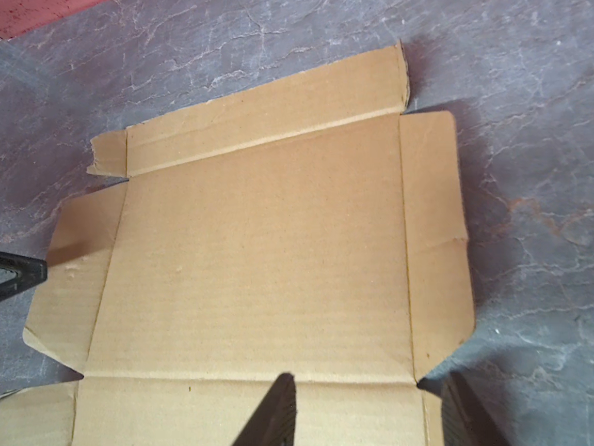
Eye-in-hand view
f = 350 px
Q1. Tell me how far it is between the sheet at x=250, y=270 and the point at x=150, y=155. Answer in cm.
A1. Looks like 16.5 cm.

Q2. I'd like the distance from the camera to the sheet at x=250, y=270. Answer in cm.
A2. Approximately 26.5 cm.

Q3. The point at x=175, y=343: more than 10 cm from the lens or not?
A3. yes

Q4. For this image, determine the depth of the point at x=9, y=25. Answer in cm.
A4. The depth is 64.7 cm.

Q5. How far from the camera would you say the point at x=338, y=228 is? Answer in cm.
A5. Its depth is about 23.5 cm.

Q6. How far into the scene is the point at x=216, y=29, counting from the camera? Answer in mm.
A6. I'd say 364 mm.

